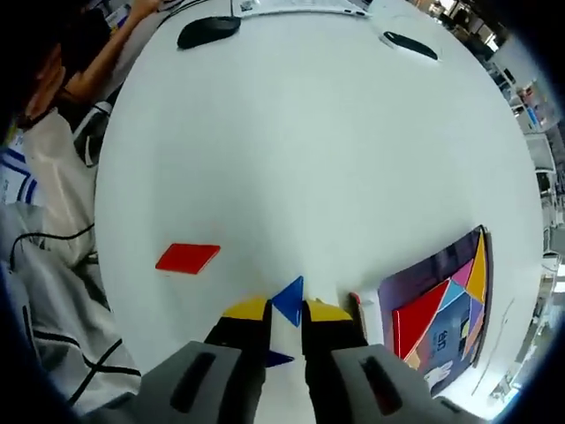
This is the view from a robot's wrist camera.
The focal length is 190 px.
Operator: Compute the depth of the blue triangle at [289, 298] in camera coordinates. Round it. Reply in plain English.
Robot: Looking through the camera, the blue triangle at [289, 298] is about 12 cm away.
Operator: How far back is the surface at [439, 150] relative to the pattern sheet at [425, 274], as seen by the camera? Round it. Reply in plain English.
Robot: How much farther the surface at [439, 150] is than the pattern sheet at [425, 274] from the camera: 3 cm.
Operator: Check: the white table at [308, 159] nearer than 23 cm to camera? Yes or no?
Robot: yes
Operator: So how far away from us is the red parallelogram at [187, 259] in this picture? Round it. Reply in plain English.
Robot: From the viewpoint of this photo, the red parallelogram at [187, 259] is 13 cm away.
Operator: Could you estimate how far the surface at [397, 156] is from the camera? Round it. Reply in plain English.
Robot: The image puts the surface at [397, 156] at a depth of 13 cm.
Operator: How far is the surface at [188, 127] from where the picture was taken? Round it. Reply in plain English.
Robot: The estimated depth of the surface at [188, 127] from the camera is 14 cm.
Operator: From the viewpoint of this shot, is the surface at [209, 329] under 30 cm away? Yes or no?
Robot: yes
